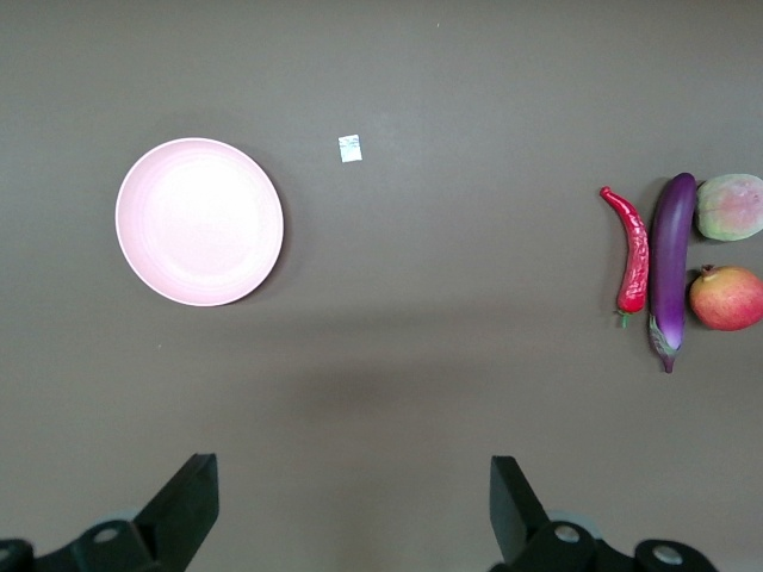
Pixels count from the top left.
[request] If x were measured leftward from the right edge, which of the eggplant and the image centre would have the higher x, the object or the centre? Format: JSON
[reply] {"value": "the centre"}
[request] Suppose the planner mirrors the frame horizontally. Which side, right or left, holds the eggplant? Format: JSON
[reply] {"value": "left"}
[request] If this image were displayed mirrored, would the chili at [632, 298] show up on the right or left half? Format: JSON
[reply] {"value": "left"}
